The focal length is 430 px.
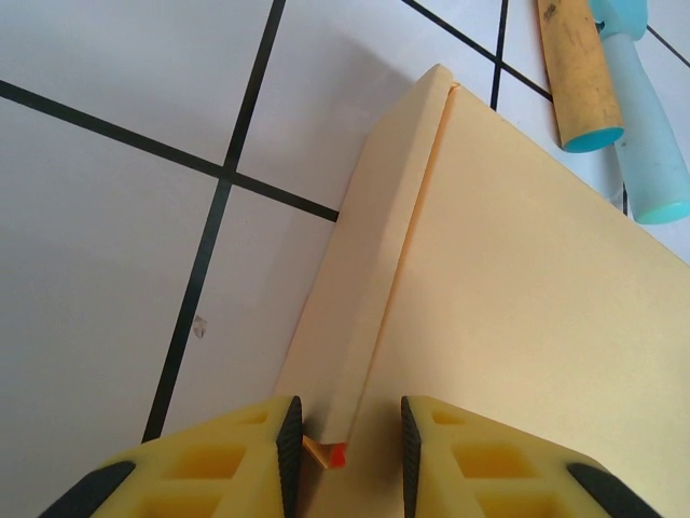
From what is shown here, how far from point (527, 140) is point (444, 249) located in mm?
49

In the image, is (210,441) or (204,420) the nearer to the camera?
(210,441)

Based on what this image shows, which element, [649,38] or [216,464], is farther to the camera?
[649,38]

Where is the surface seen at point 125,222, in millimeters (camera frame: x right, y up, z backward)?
(-57, 10, -111)

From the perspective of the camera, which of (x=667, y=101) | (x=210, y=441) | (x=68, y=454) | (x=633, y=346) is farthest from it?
(x=667, y=101)

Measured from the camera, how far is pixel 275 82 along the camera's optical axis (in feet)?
0.45

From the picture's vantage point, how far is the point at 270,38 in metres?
0.14

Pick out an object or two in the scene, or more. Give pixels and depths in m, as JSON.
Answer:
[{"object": "wooden handle", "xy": [577, 64], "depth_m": 0.192}]

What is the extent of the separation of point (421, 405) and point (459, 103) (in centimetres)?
7.9

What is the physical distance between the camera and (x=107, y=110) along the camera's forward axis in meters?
0.11

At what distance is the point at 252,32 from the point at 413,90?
0.184 ft

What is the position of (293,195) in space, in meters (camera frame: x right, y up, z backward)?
(-0.015, 0.021, -0.134)

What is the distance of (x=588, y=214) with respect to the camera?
135 mm

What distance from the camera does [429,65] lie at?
0.564 feet

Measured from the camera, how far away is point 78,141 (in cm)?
10.8

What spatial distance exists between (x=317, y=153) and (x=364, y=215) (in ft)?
0.12

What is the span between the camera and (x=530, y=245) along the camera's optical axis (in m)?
0.12

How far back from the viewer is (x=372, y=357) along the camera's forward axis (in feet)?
0.30
